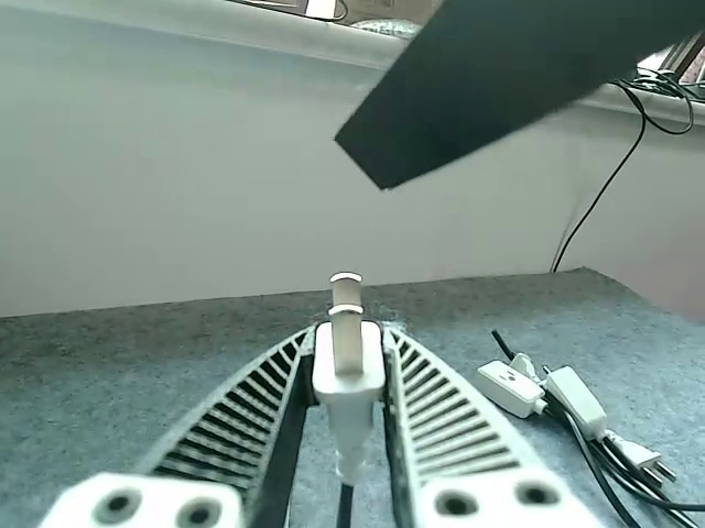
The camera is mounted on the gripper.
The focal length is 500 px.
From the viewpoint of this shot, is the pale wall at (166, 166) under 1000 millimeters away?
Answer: yes
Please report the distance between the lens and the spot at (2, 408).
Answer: 31.4 centimeters
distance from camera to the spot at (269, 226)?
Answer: 49.9 centimeters
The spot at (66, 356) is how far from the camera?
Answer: 37.3 centimeters
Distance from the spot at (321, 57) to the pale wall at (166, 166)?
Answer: 16.6 centimeters
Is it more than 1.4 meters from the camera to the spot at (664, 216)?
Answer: no
